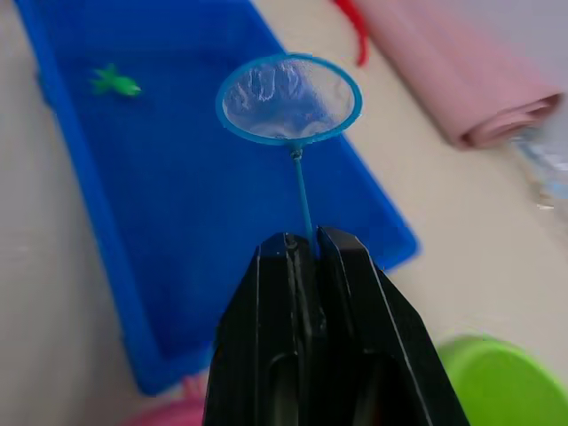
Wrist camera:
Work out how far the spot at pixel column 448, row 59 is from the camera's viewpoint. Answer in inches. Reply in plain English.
20.9 in or so.

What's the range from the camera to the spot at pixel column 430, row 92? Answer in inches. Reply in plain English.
About 20.5 in from the camera.

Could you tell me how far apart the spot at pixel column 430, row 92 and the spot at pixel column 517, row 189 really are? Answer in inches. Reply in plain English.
Somewhere around 7.6 in.

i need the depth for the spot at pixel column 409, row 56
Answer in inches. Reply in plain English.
That's 21.5 in.

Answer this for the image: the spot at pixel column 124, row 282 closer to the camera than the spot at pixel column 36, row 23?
Yes

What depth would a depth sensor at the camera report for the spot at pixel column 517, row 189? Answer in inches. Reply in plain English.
Somewhere near 20.0 in.

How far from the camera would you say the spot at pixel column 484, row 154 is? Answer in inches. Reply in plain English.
20.6 in.

